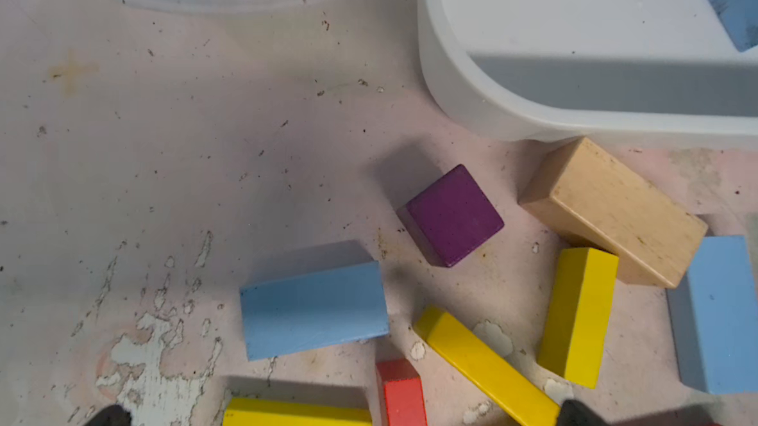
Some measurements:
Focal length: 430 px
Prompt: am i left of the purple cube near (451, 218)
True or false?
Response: True

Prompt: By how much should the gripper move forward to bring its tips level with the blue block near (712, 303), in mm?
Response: 77 millimetres

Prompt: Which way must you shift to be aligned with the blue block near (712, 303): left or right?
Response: Right

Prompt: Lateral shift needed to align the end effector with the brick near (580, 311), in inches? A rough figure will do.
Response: Right 4 inches

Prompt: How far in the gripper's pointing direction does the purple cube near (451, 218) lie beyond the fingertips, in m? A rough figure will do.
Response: 0.08 metres

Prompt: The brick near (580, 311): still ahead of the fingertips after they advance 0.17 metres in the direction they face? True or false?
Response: False

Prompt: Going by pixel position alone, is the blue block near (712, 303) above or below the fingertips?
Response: Above

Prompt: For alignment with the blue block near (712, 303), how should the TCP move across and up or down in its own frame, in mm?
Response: Right 159 millimetres, down 46 millimetres

